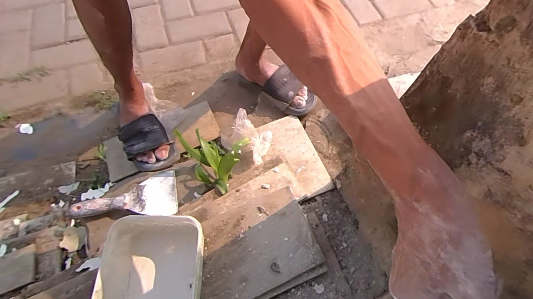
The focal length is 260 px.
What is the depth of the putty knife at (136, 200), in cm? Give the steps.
Opposite edges: (69, 207), (177, 199)
Physical size parallel to the image plane ≈ 22.6 cm
Size in pixels = √((177 − 69)² + (207 − 199)²) = 108 px
Depth = focal length × physical size / size in pixels = 260 × 22.6 / 108 = 54.4 cm
